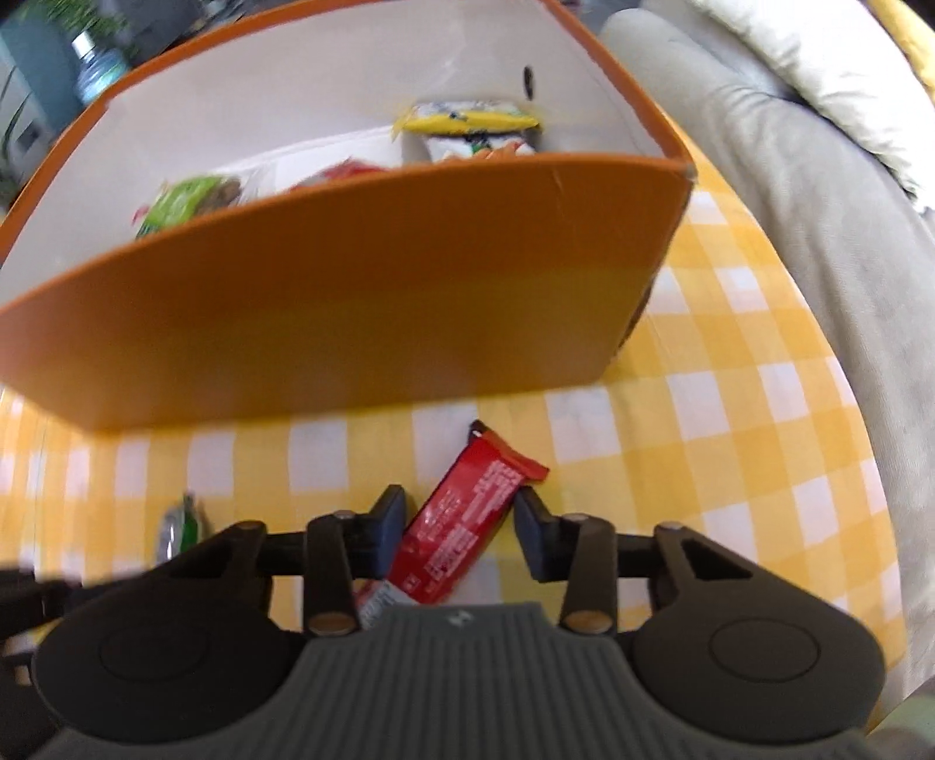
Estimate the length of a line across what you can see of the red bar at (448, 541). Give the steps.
Physical size ≈ 2.3 cm
Edge pixels: (415, 518), (475, 561)
Apparent size = √((475 - 415)² + (561 - 518)²) = 74 px
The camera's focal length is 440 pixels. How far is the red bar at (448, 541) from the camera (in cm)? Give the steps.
Distance from the camera = focal length × physical size / apparent size = 440 × 2.3 / 74 = 13.7 cm
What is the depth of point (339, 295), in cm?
10.1
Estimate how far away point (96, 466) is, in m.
0.18
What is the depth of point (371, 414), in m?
0.18
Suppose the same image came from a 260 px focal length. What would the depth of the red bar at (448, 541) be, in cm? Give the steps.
Distance from the camera = focal length × physical size / apparent size = 260 × 2.3 / 74 = 8.1 cm
